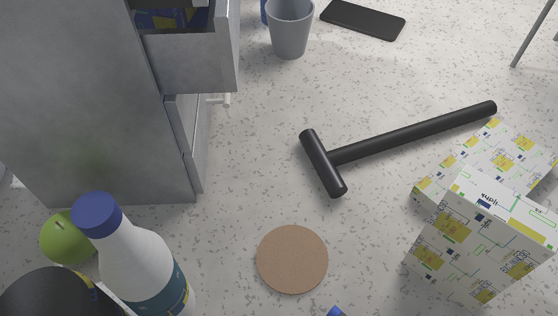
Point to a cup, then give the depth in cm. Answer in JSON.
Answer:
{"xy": [289, 31], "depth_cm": 65.3}

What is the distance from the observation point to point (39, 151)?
0.43 metres

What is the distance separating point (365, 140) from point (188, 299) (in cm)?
32.2

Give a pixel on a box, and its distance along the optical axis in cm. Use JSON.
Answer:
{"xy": [482, 240], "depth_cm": 35.6}

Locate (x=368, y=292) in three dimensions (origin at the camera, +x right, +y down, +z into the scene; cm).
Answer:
(10.7, 15.9, 46.5)

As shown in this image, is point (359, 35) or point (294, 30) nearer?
point (294, 30)

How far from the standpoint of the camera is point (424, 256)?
437mm

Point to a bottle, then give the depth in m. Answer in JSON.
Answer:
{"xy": [133, 260], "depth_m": 0.313}

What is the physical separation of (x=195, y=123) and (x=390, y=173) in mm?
283

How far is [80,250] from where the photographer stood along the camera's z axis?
455mm

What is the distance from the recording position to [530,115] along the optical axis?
628 millimetres

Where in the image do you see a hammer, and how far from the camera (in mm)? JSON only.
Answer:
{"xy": [382, 143], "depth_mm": 568}

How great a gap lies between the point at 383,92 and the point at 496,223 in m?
0.37

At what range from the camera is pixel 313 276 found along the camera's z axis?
473 mm

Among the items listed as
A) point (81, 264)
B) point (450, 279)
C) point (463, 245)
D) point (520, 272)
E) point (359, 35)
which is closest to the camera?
point (520, 272)

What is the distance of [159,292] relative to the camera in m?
0.35

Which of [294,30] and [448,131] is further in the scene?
[294,30]

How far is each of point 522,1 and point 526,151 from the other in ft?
1.44

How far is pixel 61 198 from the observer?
516 mm

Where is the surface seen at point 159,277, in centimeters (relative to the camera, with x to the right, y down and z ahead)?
(-10.3, 10.3, 33.8)

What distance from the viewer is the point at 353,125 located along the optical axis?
2.031 feet
